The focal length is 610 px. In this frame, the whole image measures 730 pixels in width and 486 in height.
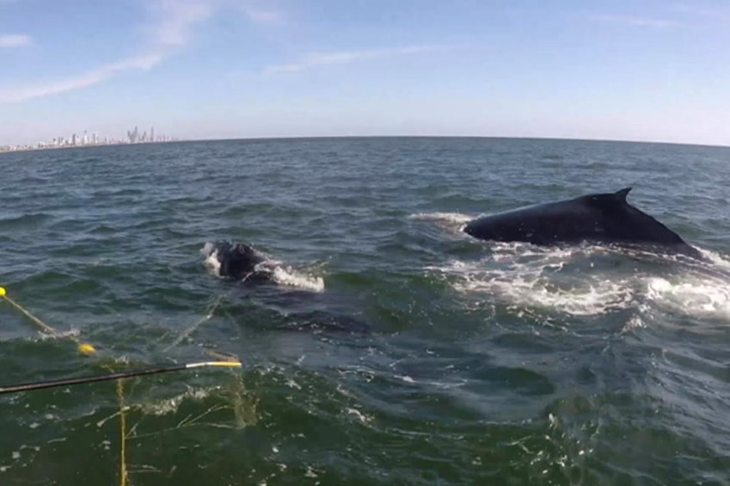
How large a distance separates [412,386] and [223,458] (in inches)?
113

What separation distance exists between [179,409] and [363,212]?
1823 cm

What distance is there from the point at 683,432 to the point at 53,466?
727 centimetres

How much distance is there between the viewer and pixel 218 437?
721 cm

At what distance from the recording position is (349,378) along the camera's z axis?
28.9ft

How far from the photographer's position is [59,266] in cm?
1530

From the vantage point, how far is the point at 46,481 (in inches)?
252

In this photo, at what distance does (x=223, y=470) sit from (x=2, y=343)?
547cm

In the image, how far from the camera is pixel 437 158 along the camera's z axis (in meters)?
67.9

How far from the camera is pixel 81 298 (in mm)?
12641

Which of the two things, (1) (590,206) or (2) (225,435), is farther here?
(1) (590,206)

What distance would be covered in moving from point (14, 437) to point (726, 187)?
45995 millimetres

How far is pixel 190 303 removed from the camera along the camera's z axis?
40.4 ft

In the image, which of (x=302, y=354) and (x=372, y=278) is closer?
(x=302, y=354)

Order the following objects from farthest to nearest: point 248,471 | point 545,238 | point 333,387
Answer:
point 545,238 → point 333,387 → point 248,471

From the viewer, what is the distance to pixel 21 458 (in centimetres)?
682

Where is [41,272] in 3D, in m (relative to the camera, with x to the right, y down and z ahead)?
(-7.68, 0.69, 14.57)

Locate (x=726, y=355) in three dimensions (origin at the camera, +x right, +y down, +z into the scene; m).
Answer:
(5.83, 1.81, 9.88)

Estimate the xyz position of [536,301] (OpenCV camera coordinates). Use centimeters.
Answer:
(351, 120, 1257)

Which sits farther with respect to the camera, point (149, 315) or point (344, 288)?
point (344, 288)

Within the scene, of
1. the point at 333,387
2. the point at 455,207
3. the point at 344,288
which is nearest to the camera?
the point at 333,387

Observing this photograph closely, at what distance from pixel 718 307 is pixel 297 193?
22602 millimetres

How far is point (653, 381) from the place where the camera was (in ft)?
28.8
